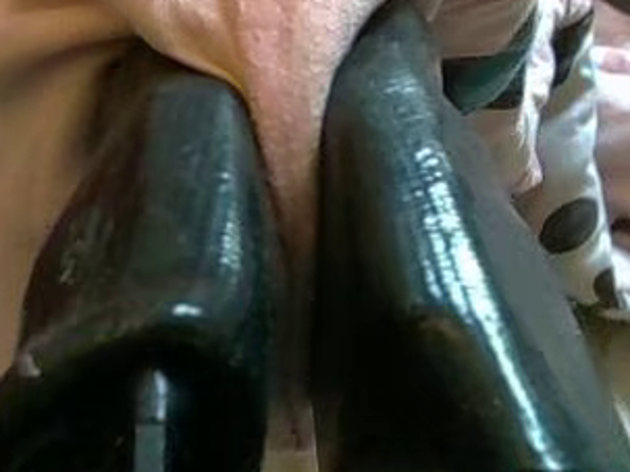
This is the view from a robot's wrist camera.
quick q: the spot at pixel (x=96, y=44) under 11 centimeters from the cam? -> yes
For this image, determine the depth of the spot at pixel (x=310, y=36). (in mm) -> I'd estimate 65 millimeters.
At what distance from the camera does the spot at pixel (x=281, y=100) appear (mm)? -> The camera is 64 millimeters from the spot at pixel (x=281, y=100).
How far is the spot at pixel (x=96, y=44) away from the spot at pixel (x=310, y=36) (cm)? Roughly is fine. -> About 3 centimeters apart.
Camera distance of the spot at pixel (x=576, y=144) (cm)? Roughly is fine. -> Depth: 31 centimeters.
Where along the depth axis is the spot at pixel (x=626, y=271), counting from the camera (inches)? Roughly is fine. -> The depth is 14 inches.
